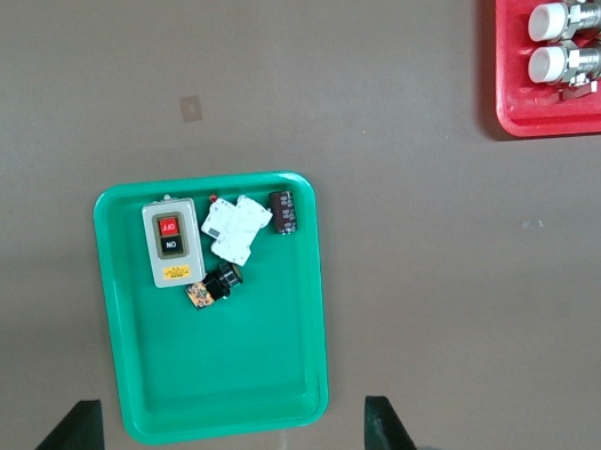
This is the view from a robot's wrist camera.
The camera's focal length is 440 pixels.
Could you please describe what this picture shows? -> A view from above of a grey-brown surface with a green tray holding several electrical-looking parts, part of a red tray with metal fittings in the top right corner, and two dark gripper fingers at the bottom edge.
If I'm looking through this camera, how far away is the green tray at pixel 135,359, in centimetres? -> 56.2 centimetres
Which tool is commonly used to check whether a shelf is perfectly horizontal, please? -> A spirit level
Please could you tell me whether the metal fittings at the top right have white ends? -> Yes, the metal fittings have white ends.
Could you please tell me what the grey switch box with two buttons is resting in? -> The green tray
Determine whether the green tray at pixel 135,359 is wider than 20 centimetres. Yes or no? -> yes
